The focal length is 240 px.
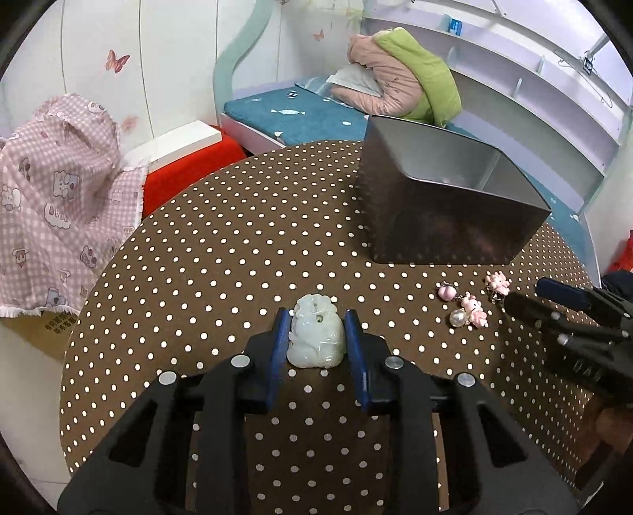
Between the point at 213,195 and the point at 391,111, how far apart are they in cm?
114.1

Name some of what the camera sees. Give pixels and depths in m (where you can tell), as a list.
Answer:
- grey metal box [446,206]: 0.121 m
- pale green jade pendant [315,337]: 0.114 m
- pink checked cloth [52,206]
- brown dotted table [206,254]: 0.153 m
- pink charm bracelet [470,303]
- red box [186,170]: 0.900 m

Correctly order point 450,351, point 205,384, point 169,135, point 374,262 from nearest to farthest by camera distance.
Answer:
point 205,384 → point 450,351 → point 374,262 → point 169,135

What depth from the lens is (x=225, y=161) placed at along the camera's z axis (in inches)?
40.15

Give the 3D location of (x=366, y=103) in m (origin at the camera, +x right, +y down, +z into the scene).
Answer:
(0.258, -0.780, 1.060)

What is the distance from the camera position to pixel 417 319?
0.447 feet

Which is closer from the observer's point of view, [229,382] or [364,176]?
[229,382]

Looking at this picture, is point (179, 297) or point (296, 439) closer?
point (296, 439)

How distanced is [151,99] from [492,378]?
1422mm

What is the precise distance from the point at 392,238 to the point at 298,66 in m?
1.62

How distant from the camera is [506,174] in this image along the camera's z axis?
0.17 metres

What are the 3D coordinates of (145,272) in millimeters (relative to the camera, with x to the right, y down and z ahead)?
(-119, 12, 139)

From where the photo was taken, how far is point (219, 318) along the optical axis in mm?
127

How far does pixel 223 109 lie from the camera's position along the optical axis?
43.44 inches

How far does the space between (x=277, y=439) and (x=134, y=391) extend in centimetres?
8.4

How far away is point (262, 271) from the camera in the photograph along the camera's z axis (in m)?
0.15

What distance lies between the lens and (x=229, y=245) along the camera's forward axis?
0.523 feet

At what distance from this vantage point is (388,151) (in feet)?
0.41
